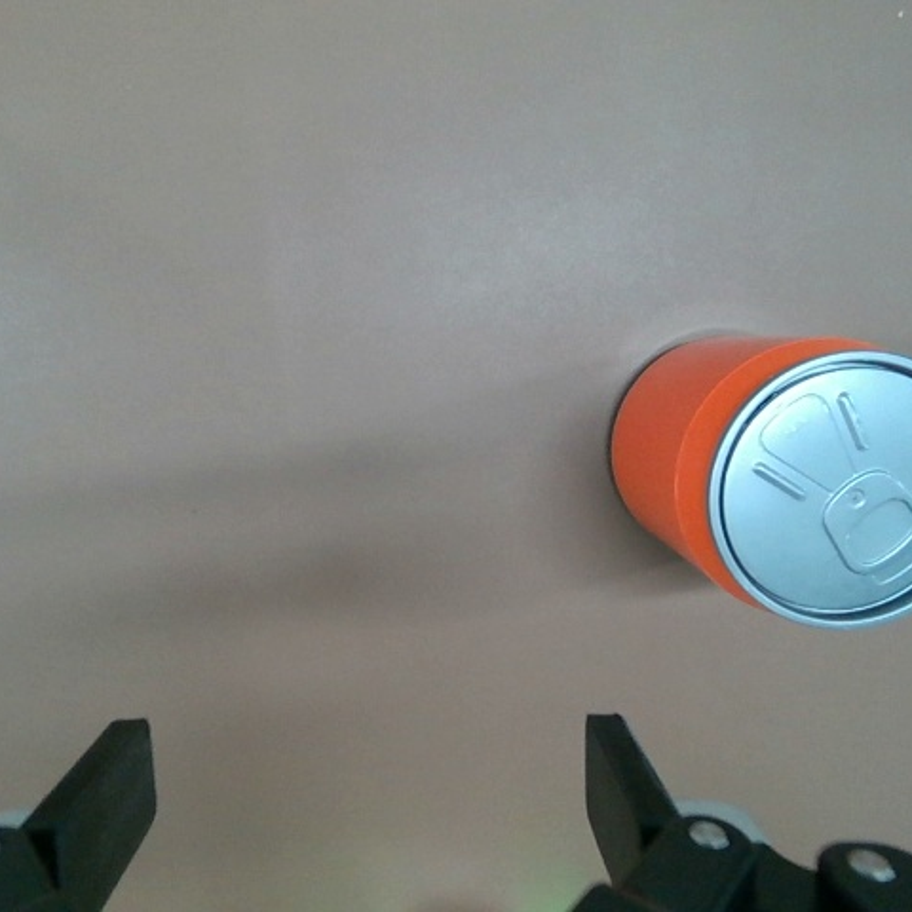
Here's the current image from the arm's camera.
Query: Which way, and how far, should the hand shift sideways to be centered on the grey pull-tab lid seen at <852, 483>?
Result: 26.5 centimetres right, approximately.
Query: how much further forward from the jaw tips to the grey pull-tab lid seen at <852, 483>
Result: 26.1 centimetres more.
